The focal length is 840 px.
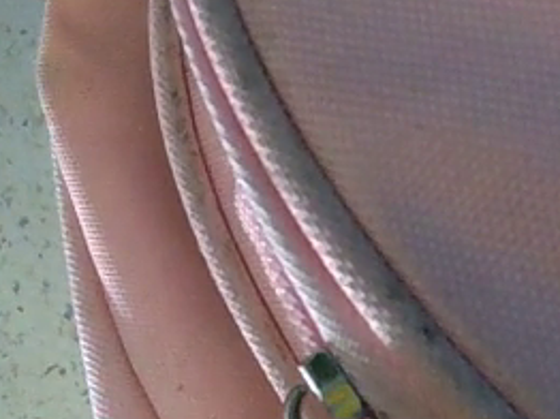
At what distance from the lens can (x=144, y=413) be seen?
12.2 cm

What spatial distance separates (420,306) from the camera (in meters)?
0.074

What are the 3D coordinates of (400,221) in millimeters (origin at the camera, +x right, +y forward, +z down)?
(11, 77, 1)

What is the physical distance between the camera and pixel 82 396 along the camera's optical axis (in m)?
0.226

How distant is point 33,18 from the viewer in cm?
23.7

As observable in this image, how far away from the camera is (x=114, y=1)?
12.8cm

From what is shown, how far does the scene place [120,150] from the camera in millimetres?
126

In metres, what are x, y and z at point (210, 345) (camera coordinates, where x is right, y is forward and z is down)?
(-0.009, 0.114, 0.018)

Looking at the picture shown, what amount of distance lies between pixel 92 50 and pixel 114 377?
0.163 feet

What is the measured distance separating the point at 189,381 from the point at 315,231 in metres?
0.045

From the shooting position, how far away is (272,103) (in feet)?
0.275

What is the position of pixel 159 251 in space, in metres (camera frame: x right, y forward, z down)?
(-0.017, 0.119, 0.006)

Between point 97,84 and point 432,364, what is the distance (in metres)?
0.077

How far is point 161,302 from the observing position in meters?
0.119

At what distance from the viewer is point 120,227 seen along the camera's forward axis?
123mm

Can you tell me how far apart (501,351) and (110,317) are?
71 millimetres
